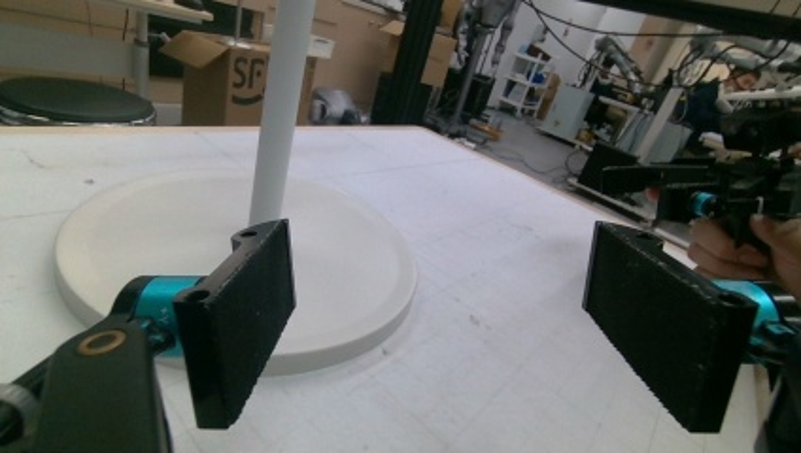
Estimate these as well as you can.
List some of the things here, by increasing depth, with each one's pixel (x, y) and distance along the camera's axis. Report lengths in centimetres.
- white round base stand: [356, 276]; 26.0 cm
- black round stool: [23, 100]; 88.0 cm
- cardboard box: [223, 83]; 161.4 cm
- cardboard box: [554, 82]; 511.3 cm

